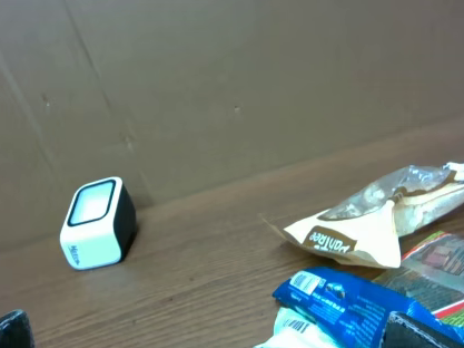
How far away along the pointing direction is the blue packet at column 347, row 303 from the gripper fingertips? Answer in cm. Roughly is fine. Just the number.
13

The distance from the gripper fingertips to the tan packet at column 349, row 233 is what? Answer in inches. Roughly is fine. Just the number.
11

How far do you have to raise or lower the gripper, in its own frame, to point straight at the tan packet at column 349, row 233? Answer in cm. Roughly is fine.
down: 10

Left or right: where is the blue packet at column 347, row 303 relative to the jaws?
right

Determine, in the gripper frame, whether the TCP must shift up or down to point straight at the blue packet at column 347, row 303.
down

